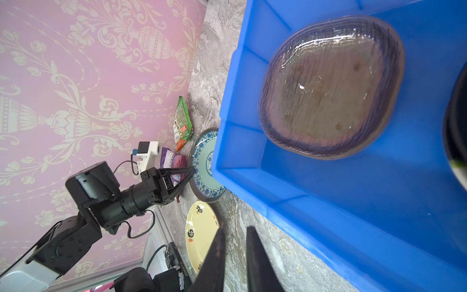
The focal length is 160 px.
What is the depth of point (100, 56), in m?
0.451
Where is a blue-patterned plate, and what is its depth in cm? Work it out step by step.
Location: (208, 190)
Edges: (200, 134), (210, 202)
Span in the image = sqrt((210 - 200)^2 + (202 - 134)^2) = 69 px
Real span: about 15.3 cm
Depth = focal length * real span / span in the image = 160 * 15.3 / 69 = 35.5 cm
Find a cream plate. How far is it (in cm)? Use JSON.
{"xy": [202, 227], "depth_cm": 39.9}
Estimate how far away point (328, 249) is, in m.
0.118
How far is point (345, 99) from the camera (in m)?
0.185
